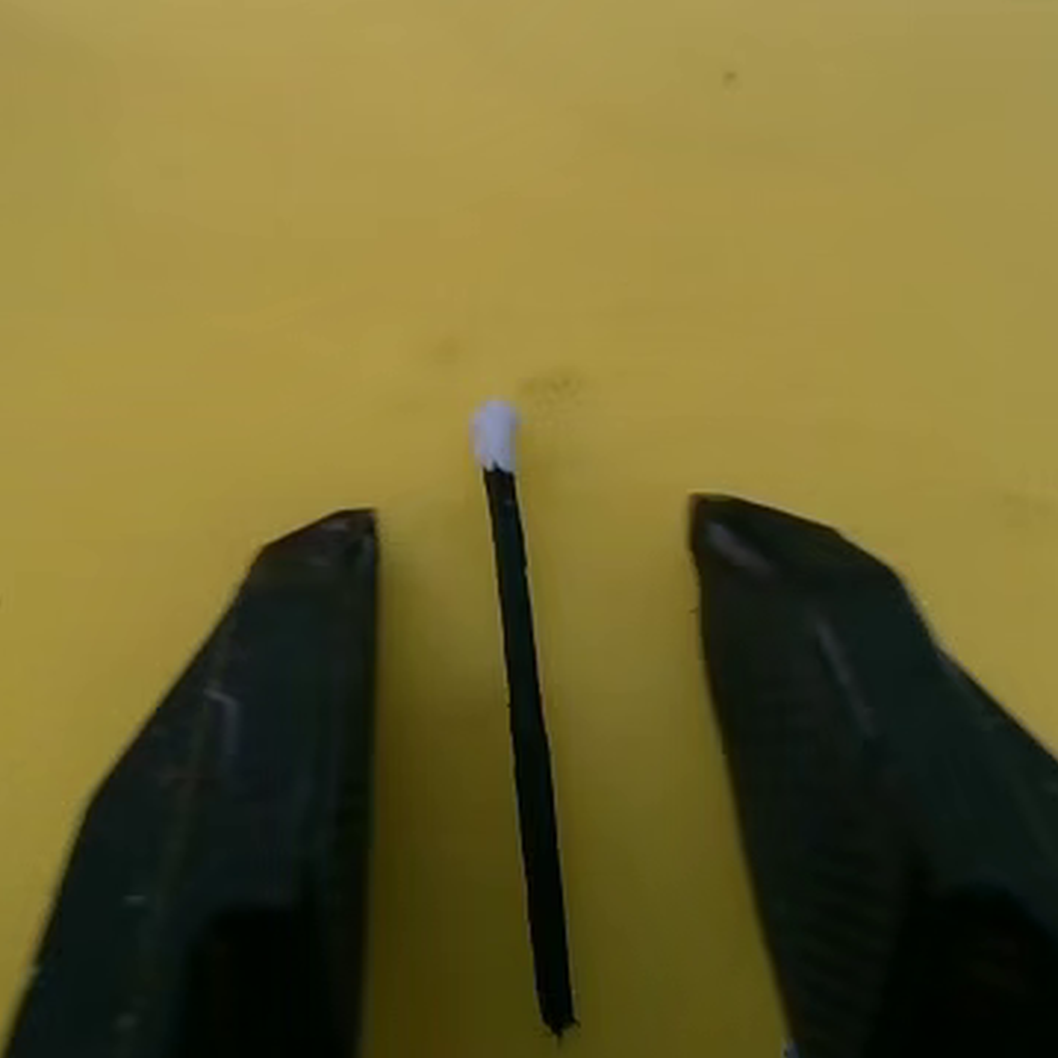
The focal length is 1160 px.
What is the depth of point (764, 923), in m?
0.079
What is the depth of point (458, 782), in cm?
9.1
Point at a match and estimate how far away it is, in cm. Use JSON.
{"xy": [520, 705], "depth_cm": 9.6}
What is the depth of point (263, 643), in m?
0.074
